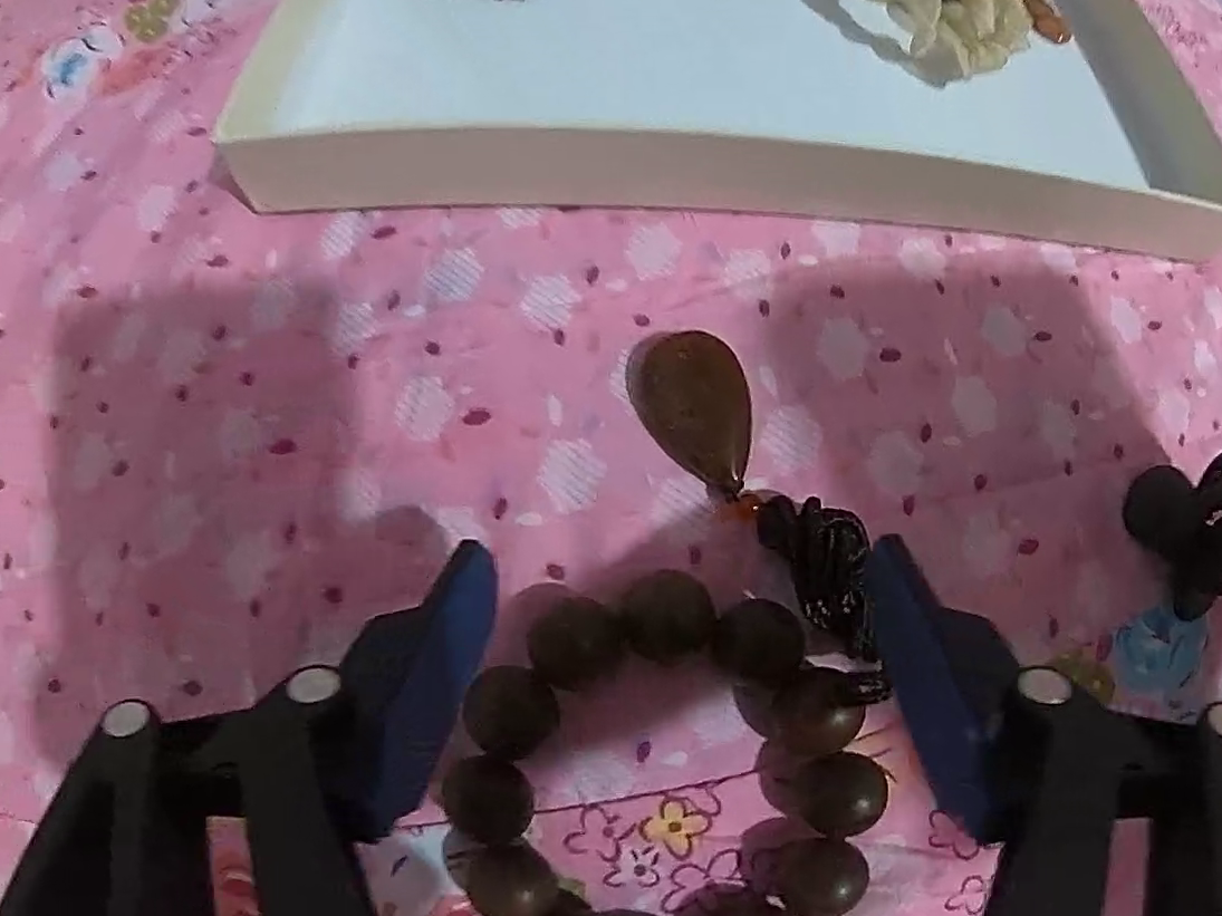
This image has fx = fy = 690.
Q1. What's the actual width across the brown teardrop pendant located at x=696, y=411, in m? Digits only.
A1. 0.026

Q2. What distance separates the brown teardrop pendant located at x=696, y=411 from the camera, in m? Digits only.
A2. 0.154

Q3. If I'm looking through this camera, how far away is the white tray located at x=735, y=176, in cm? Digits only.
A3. 16.9

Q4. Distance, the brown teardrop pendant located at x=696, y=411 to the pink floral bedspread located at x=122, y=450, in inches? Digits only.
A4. 6.0

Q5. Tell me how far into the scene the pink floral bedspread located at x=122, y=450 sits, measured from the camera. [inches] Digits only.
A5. 5.4

